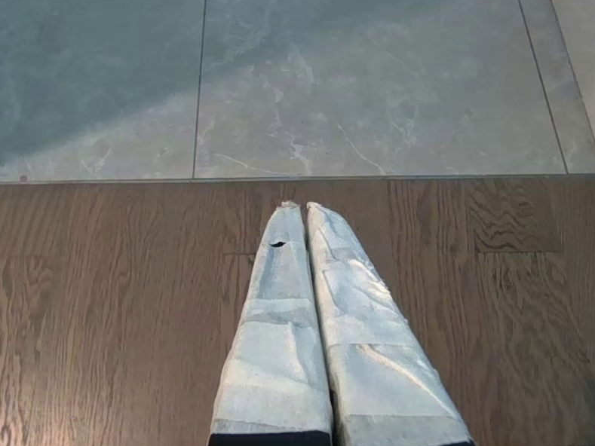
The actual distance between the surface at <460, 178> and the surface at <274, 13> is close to 49.3 cm.
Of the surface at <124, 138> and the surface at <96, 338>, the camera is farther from the surface at <124, 138>.
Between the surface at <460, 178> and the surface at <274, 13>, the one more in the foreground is the surface at <460, 178>.
